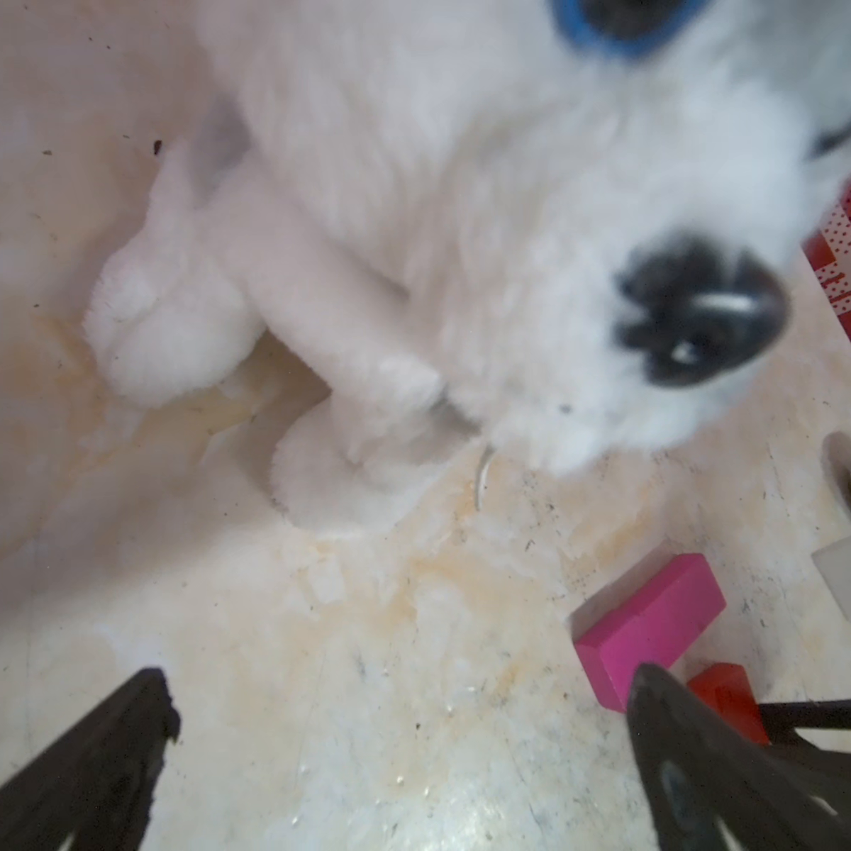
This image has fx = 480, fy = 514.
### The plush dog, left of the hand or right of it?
right

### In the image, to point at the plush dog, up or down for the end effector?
up

